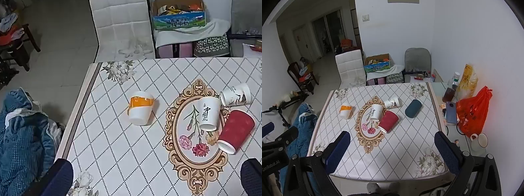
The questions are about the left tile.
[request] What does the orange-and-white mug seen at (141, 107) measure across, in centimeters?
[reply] 7.6 centimeters.
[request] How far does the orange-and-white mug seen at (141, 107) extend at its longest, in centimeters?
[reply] 11.0 centimeters.
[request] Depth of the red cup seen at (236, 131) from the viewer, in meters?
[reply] 0.547 meters.
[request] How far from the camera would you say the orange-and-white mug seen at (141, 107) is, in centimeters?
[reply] 63.7 centimeters.
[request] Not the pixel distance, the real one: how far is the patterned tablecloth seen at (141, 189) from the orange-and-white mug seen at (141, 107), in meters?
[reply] 0.250 meters.
